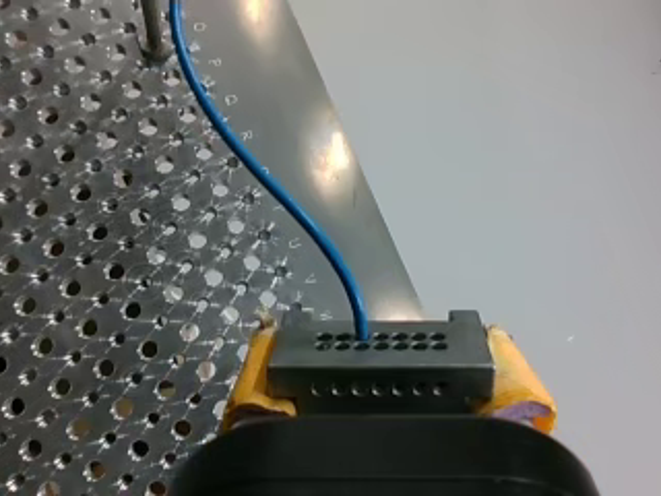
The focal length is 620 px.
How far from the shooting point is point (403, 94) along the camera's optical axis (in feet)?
1.460

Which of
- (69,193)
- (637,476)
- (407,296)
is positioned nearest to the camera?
(69,193)

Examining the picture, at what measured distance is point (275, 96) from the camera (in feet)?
1.074

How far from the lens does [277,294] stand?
31.0 cm

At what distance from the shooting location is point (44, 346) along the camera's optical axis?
288 millimetres

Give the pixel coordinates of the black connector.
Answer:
(379, 358)

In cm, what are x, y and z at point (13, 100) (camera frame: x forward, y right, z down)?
(30.5, -14.8, -6.9)

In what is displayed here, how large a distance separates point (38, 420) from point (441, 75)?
337mm

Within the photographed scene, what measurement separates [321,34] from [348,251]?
0.179 m

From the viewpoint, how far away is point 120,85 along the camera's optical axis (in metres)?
0.314

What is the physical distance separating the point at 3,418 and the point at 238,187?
147mm

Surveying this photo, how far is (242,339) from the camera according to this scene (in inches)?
11.92

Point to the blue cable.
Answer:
(277, 195)

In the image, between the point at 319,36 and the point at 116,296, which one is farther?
the point at 319,36

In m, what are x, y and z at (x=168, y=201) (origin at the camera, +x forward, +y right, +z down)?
(0.308, -0.078, -0.022)

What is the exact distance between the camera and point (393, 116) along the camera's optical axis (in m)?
0.440

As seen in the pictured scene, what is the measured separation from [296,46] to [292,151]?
0.189ft

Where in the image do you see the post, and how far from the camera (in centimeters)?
(151, 25), 30.9 centimeters

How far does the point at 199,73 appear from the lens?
0.322 m

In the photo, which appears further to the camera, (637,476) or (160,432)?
(637,476)
